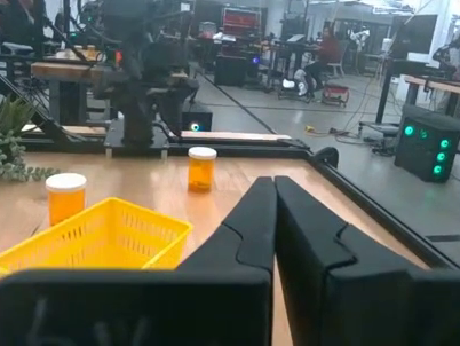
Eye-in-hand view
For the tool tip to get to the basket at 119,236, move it 140 mm to the left, 193 mm down and 260 mm forward.
